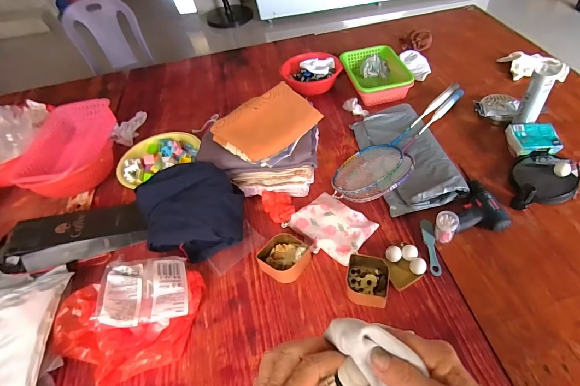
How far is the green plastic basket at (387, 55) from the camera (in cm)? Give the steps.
Edge pixels: (339, 57), (414, 80)
Real size: about 31.2 cm
Apparent size = sqrt((414 - 339)^2 + (80 - 57)^2) = 78 px
Focal length: about 330 px
Depth = focal length * real size / apparent size = 330 * 31.2 / 78 = 132.0 cm
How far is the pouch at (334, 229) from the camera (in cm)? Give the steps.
Edge pixels: (295, 211), (357, 251)
Real size: about 19.8 cm
Apparent size = sqrt((357 - 295)^2 + (251 - 211)^2) = 74 px
Depth = focal length * real size / apparent size = 330 * 19.8 / 74 = 88.3 cm
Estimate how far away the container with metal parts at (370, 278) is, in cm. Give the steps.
Edge pixels: (367, 255), (367, 306)
Real size: about 12.0 cm
Apparent size = 306 - 255 = 51 px
Depth = focal length * real size / apparent size = 330 * 12.0 / 51 = 77.6 cm
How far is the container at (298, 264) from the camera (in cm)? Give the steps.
Edge pixels: (265, 243), (303, 270)
Real size: about 11.7 cm
Apparent size = sqrt((303 - 265)^2 + (270 - 243)^2) = 47 px
Depth = focal length * real size / apparent size = 330 * 11.7 / 47 = 82.1 cm
